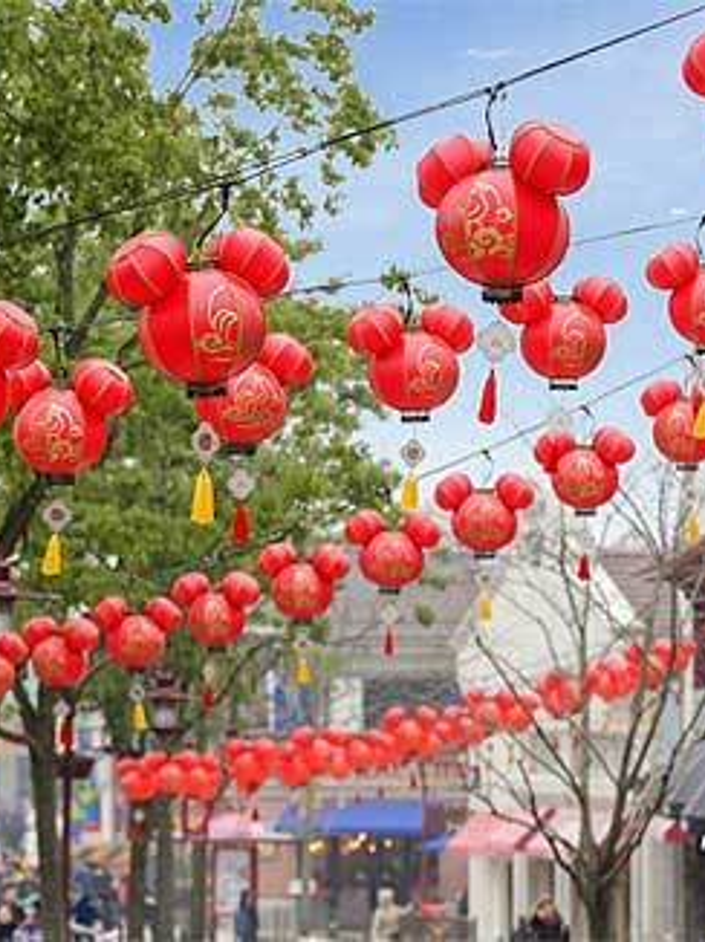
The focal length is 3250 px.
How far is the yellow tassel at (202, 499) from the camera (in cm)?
1853.9
